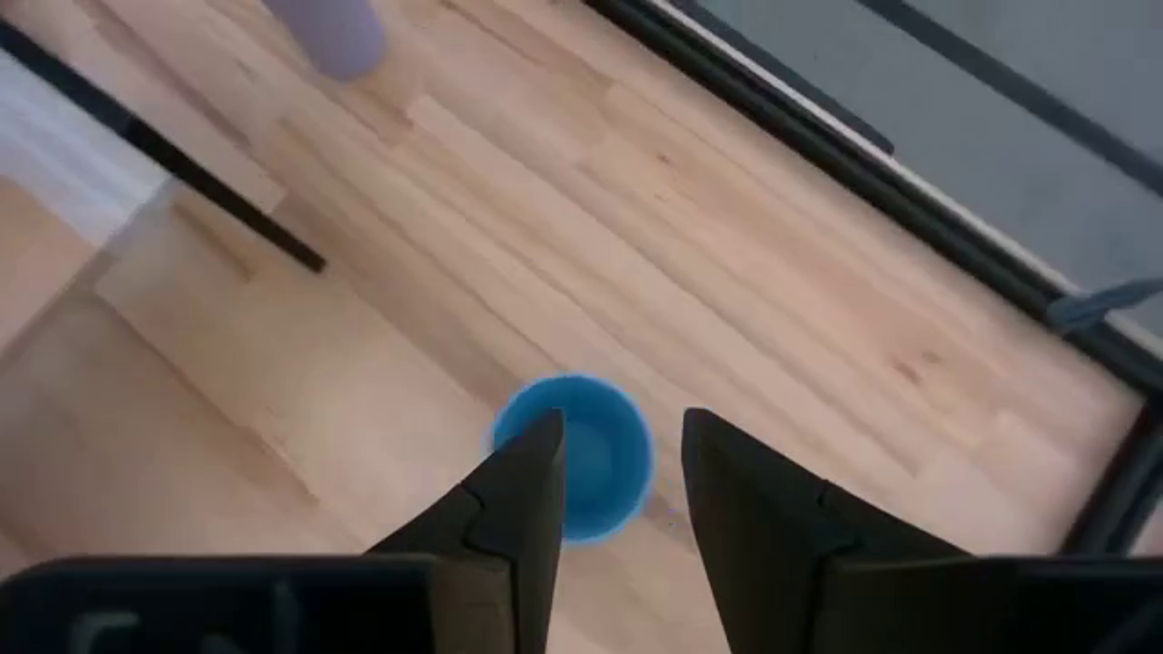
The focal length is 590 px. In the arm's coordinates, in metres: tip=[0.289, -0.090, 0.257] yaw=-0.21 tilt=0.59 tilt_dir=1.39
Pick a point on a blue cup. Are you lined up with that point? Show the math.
Blue cup: at (591, 473)
Going straight down, the gripper lands at: (601, 458)
Error right in the image ≈ -0.006 m
Error up in the image ≈ -0.009 m
Image right, in the arm's axes = (cos(yaw), sin(yaw)) = (cos(-0.21), sin(-0.21)) = (0.978, -0.208)
Image up, in the arm's axes = (-sin(yaw), cos(yaw)) = (0.208, 0.978)
Move = error right * image right + error up * image up = -0.006 * (0.978, -0.208) + (-0.009) * (0.208, 0.978) = (-0.008, -0.008) m
New position = tip + move = (0.289, -0.090) + (-0.008, -0.008) = (0.281, -0.098) m
Distance to move = sqrt((-0.008)^2 + (-0.008)^2) = 0.011 m
Lined up (within 0.02 m)? 0.011 < 0.02, so yes
